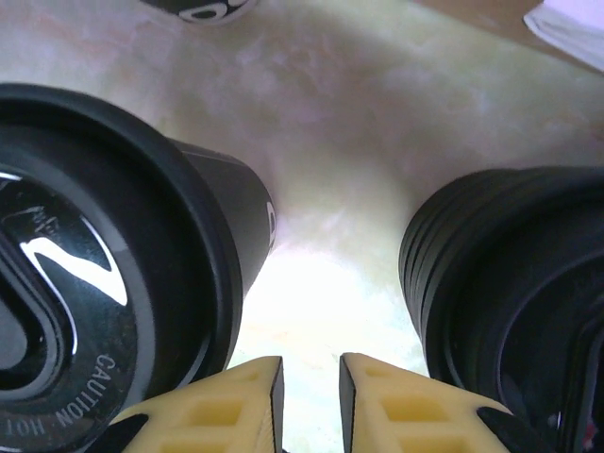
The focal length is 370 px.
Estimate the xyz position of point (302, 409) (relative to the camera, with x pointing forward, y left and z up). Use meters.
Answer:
(0.203, 0.001, -0.101)

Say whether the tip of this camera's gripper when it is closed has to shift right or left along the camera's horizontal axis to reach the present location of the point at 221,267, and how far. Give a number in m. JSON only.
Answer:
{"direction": "left", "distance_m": 0.020}

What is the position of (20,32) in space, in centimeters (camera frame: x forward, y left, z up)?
(18.6, 14.5, 9.9)

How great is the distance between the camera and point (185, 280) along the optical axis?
0.257ft

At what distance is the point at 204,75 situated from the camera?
0.177 meters

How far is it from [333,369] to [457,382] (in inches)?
4.31

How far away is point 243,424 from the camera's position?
0.198 ft

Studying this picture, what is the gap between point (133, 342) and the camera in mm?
72

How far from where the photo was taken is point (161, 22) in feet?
0.574

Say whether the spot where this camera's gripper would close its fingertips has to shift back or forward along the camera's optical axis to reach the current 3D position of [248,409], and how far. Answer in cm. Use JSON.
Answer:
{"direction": "back", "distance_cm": 2.8}

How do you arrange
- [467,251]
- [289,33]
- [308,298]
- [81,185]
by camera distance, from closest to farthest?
[81,185] → [467,251] → [289,33] → [308,298]

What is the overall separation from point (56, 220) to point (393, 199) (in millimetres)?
139

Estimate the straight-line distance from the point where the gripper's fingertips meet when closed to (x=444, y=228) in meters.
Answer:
0.061

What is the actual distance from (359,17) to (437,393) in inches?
6.13

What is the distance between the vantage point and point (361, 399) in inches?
2.67

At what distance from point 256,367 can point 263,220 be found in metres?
0.088

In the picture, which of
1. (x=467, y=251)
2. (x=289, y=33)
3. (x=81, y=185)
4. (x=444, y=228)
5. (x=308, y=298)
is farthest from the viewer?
(x=308, y=298)

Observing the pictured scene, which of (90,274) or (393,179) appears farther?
(393,179)

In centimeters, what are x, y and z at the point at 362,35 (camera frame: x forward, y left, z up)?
(16.3, -2.6, 8.6)

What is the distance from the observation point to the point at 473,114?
163 millimetres

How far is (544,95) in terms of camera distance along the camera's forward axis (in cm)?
15.8

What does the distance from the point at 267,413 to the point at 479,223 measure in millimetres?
69

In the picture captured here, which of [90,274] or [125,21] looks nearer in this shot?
[90,274]

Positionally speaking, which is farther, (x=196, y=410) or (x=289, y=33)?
(x=289, y=33)

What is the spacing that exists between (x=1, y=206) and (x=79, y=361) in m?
0.035

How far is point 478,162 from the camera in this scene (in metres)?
0.167

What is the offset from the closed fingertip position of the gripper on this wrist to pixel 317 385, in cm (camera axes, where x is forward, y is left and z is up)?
(10.6, -0.5, -5.0)
